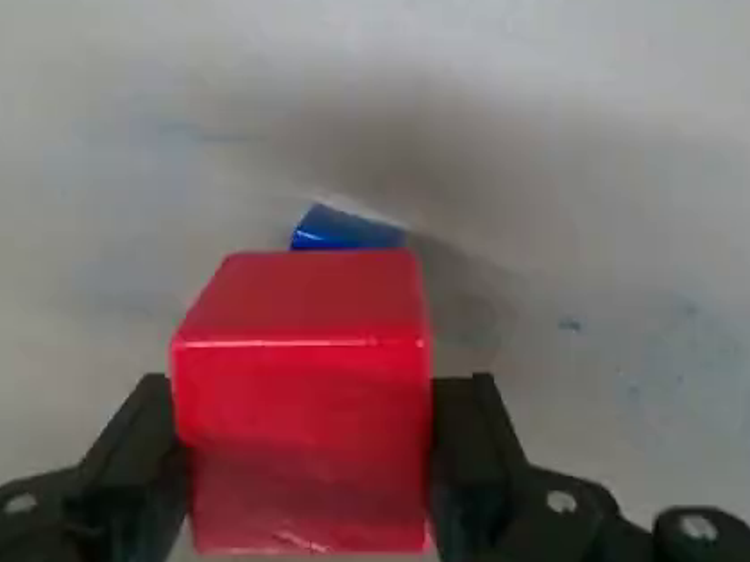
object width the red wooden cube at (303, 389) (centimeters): 4.3
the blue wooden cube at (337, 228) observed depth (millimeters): 213
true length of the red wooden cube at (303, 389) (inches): 2.4
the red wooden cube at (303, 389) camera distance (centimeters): 11.7
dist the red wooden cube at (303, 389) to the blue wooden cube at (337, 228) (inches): 3.9
